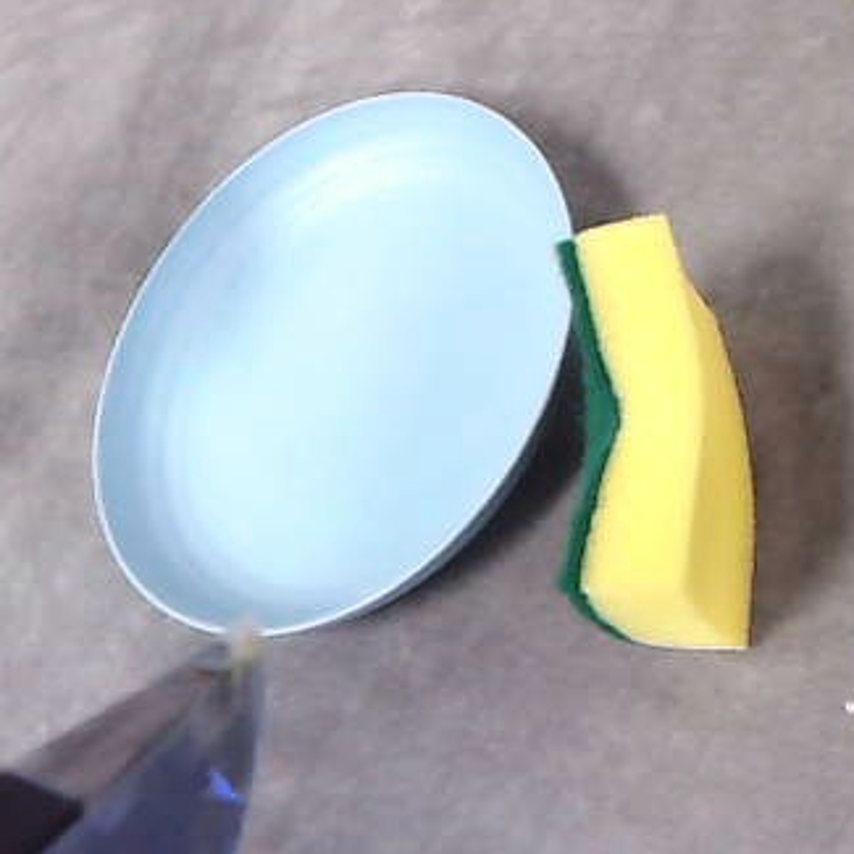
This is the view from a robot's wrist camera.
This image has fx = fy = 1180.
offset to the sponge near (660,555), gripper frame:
Right by 0.022 m, down by 0.051 m and forward by 0.126 m
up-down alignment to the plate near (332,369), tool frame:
Down by 0.061 m
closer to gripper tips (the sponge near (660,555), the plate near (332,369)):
The sponge
